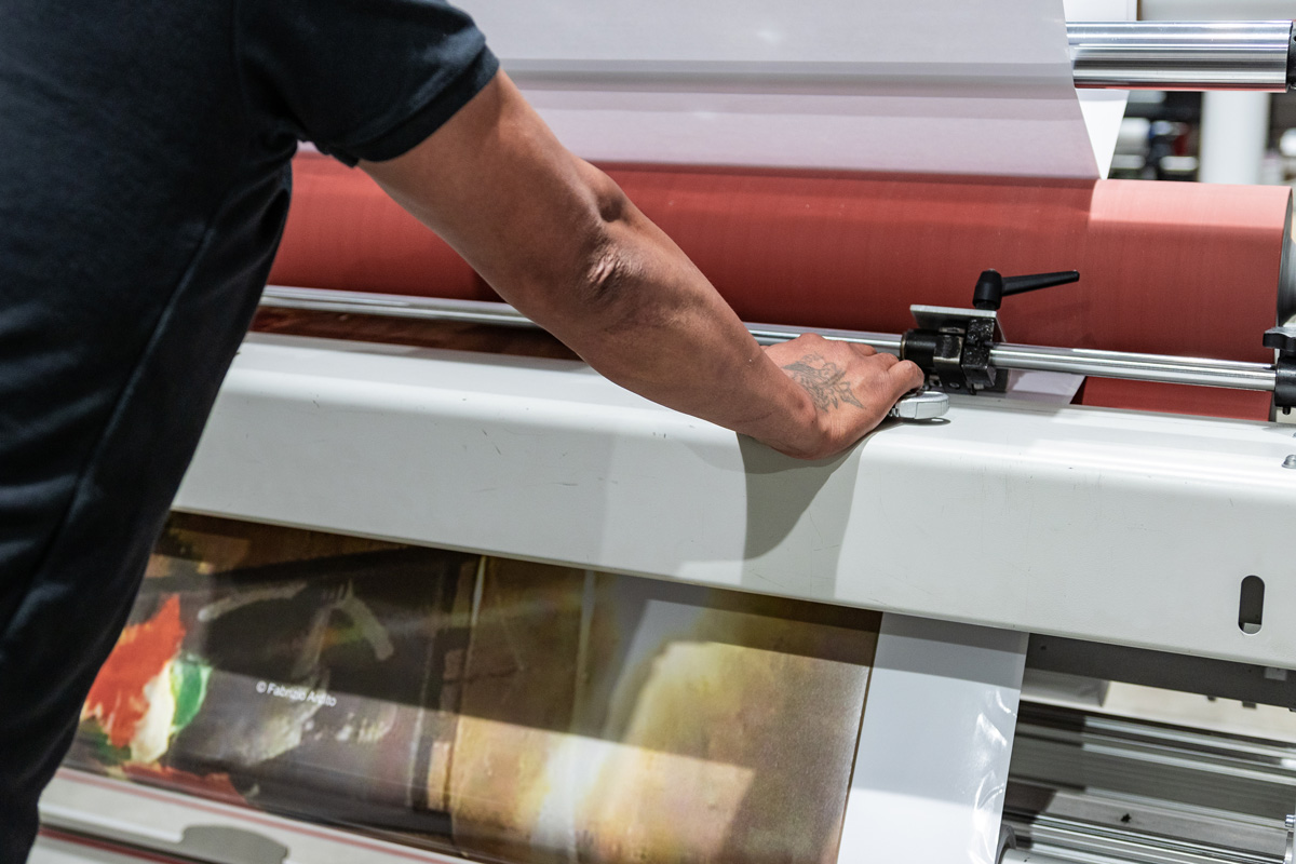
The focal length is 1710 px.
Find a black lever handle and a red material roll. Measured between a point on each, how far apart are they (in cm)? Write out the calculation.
Black lever handle: at (1013, 285), depth ≈ 160.1 cm
Red material roll: at (893, 257), depth ≈ 171.9 cm
Gap across the image ≈ 10.4 cm
Depth gap = 171.9 - 160.1 = 11.8 cm
Total distance = √(gap across the image² + depth gap²) = √(10.4² + 11.8²) = 15.7 cm
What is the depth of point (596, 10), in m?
1.613
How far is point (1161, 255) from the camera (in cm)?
164.4
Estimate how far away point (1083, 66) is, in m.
1.549
